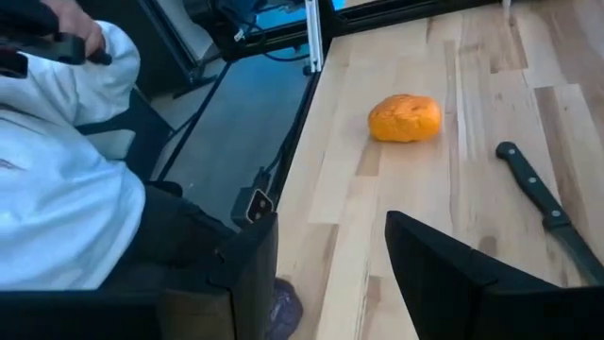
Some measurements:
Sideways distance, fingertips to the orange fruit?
106 millimetres right
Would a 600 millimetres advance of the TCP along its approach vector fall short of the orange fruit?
no
